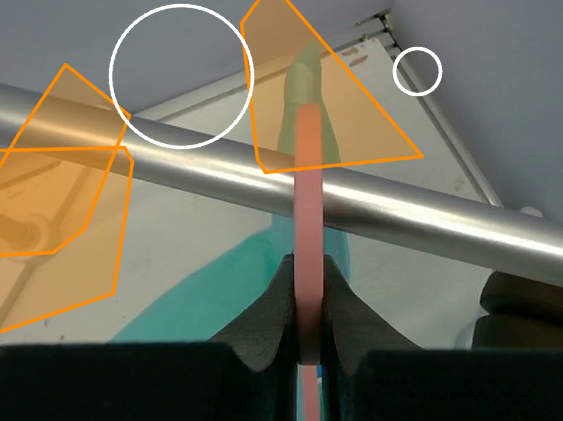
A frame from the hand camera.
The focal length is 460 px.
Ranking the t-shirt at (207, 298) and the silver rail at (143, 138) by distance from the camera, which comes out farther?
the t-shirt
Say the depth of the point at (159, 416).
1.3 inches
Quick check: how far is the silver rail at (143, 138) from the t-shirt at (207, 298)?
17.2 inches
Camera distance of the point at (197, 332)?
21.4 inches
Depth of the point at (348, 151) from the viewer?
24.0 inches
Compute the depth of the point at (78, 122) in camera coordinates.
5.5 inches
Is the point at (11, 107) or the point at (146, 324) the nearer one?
the point at (11, 107)
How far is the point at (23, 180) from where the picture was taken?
24.0 inches
